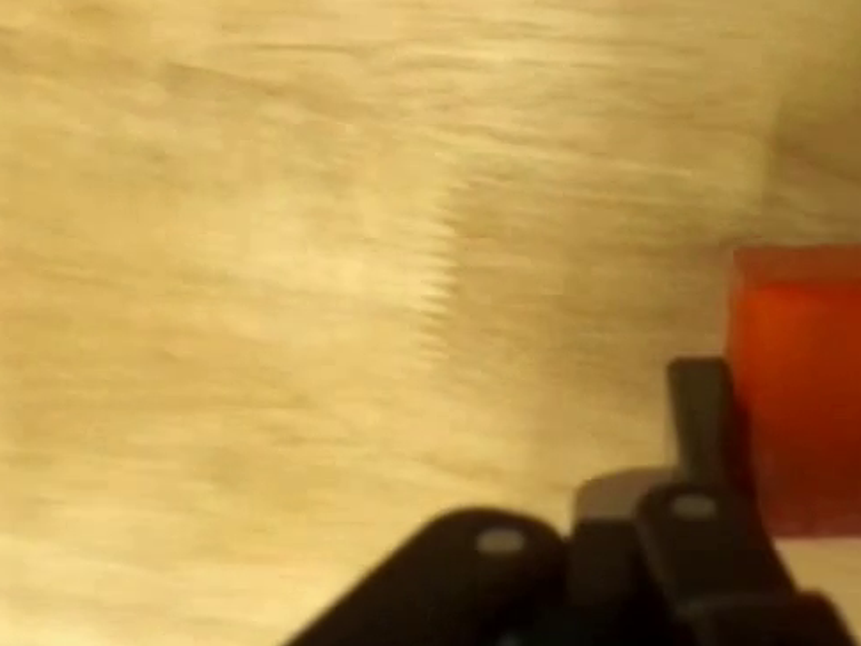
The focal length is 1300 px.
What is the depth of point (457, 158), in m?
0.240
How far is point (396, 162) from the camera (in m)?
0.242
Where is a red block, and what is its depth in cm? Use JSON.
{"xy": [853, 313], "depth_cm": 15.4}
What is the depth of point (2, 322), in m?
0.260
